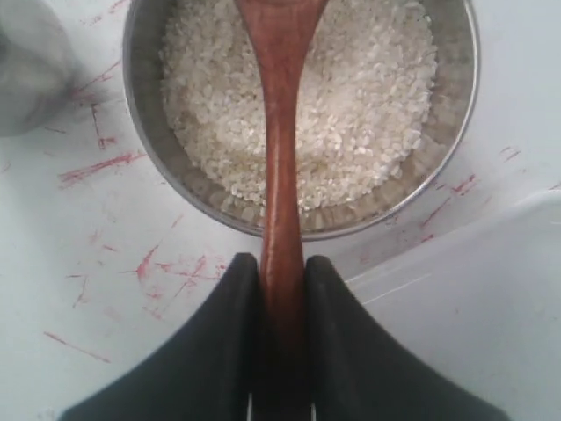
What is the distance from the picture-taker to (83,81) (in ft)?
0.764

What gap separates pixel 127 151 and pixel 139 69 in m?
0.074

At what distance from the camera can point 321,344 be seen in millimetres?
81

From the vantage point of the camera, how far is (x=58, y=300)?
9.31 inches

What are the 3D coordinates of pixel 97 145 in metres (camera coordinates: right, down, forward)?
(-0.099, -0.035, 0.235)

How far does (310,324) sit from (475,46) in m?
0.135

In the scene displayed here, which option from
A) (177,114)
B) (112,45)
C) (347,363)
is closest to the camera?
(347,363)

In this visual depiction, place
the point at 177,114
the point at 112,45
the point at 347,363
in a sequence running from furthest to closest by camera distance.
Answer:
the point at 112,45 → the point at 177,114 → the point at 347,363

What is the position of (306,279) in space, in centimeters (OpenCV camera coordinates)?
(0.6, 1.7, 10.6)

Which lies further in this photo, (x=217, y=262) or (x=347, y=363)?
(x=217, y=262)

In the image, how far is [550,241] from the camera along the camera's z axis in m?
0.235

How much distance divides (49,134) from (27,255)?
66 millimetres

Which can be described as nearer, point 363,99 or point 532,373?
point 363,99

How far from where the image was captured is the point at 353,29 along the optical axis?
0.190 metres

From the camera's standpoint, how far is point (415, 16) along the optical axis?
18.7 centimetres

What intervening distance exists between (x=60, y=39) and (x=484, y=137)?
22.9cm

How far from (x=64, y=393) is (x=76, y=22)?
0.199 meters

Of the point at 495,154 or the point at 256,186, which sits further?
the point at 495,154

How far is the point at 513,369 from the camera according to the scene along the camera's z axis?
0.775 feet

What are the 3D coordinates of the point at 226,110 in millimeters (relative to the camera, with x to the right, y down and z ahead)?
(-24, -44, 190)

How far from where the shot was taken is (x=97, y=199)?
0.773ft

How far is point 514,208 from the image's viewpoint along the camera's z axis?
9.20 inches

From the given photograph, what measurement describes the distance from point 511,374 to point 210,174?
0.190 meters
